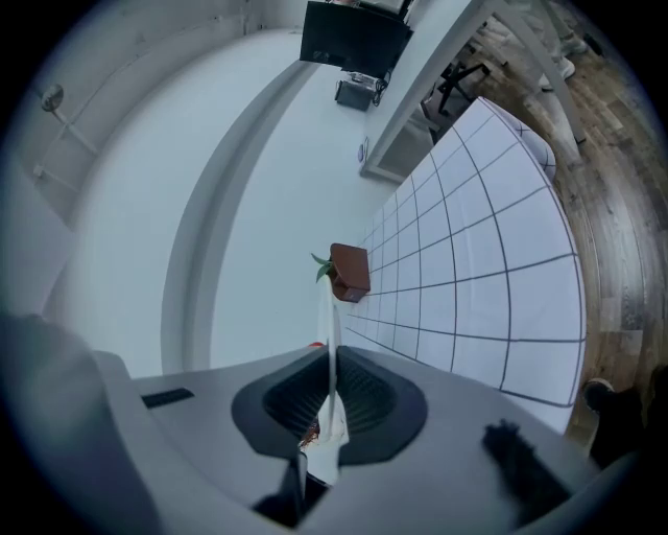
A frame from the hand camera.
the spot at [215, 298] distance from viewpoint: 584mm.
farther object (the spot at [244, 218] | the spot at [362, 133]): The spot at [362, 133].
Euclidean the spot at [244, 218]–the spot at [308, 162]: 454mm.
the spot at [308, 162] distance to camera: 762mm.
